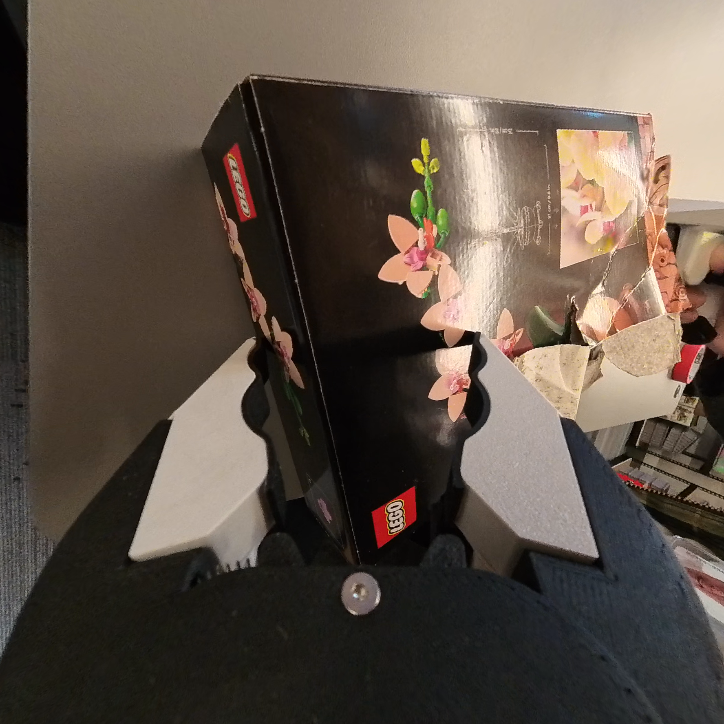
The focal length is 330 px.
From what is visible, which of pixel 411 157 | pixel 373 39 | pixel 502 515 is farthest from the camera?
pixel 373 39

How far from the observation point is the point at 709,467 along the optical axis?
3.15 meters

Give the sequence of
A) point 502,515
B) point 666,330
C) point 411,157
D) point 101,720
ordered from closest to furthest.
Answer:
1. point 101,720
2. point 502,515
3. point 411,157
4. point 666,330

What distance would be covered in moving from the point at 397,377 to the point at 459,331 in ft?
0.12

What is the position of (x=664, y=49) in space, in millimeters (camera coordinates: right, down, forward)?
(293, -301, 313)

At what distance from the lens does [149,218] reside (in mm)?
128

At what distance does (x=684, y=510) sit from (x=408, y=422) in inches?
14.84

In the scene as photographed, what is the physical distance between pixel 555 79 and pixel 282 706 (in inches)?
13.72

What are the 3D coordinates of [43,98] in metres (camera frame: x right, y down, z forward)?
(-0.099, -0.082, 0.106)

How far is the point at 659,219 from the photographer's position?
213 millimetres

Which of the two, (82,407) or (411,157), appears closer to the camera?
(411,157)

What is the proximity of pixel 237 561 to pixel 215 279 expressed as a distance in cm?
11.7

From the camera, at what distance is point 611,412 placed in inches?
21.27

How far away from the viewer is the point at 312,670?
4.3 centimetres

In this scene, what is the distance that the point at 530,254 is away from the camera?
0.16 m

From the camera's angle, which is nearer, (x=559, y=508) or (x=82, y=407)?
(x=559, y=508)

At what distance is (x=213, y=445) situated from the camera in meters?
0.08

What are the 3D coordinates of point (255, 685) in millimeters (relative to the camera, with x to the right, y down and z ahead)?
(-13, 41, 42)

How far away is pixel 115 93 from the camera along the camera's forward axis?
0.11 m

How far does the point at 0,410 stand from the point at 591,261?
100.5 cm

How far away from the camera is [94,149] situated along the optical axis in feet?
0.38

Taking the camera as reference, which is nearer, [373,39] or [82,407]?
[82,407]

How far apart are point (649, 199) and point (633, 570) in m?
0.25
